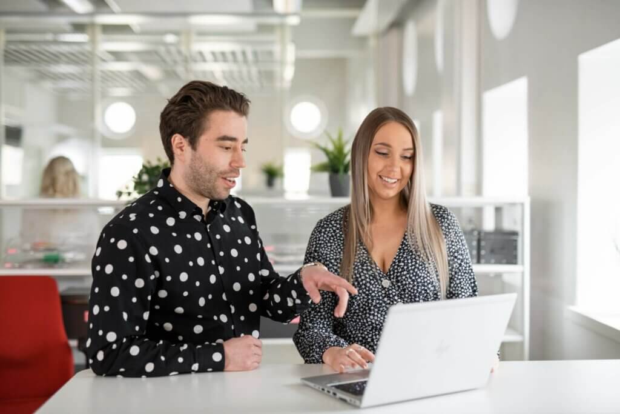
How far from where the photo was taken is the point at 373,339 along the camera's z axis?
6.82ft

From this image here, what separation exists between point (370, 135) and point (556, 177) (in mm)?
1858

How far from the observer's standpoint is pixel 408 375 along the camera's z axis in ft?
4.76

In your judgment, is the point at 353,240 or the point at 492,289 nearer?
the point at 353,240

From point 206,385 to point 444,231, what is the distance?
97 cm

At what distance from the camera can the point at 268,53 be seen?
7.93m

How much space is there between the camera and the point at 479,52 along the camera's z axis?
514 cm

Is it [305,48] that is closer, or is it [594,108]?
[594,108]

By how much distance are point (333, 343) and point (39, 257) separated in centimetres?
257

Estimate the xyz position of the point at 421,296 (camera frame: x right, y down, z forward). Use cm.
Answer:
(35, 28, 212)

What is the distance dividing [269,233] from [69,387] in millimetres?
2414

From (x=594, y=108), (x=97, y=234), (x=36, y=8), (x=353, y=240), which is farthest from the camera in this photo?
(x=36, y=8)

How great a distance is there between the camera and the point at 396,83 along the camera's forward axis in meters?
8.41

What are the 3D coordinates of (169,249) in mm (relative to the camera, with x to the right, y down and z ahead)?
(-370, 112, 1795)

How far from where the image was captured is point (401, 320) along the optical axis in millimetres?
1360

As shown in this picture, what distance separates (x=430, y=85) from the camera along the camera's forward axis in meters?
6.68

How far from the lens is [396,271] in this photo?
2.15 meters

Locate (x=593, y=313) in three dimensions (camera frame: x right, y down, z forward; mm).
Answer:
(1405, 528, 3363)

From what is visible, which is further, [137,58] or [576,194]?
[137,58]

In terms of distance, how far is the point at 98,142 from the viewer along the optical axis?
7535 millimetres

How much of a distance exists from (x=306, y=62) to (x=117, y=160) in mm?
2422

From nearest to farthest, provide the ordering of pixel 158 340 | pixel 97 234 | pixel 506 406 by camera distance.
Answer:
pixel 506 406 → pixel 158 340 → pixel 97 234

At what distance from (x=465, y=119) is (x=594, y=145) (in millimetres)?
1958
